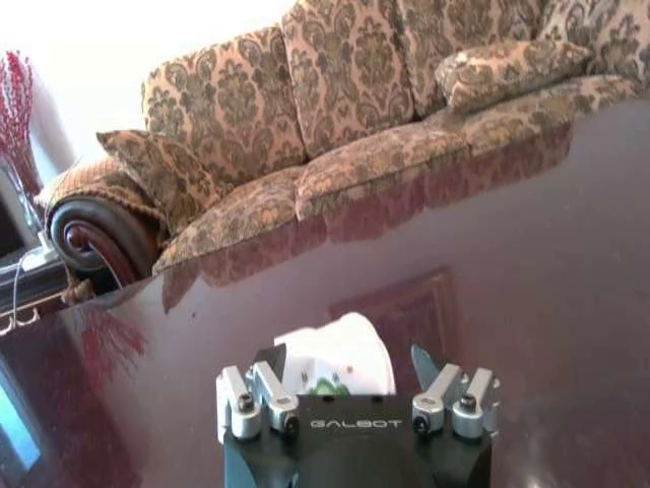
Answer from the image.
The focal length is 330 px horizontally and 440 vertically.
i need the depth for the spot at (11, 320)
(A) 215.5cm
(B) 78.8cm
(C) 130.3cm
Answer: C
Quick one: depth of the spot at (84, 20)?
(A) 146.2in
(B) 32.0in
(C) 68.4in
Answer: C
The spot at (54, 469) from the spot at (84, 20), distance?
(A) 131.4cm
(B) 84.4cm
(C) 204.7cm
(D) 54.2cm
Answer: C
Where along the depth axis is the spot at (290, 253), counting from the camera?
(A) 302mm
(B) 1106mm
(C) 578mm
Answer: C
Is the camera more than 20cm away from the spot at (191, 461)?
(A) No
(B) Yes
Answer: B
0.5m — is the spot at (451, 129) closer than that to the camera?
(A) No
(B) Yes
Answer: A
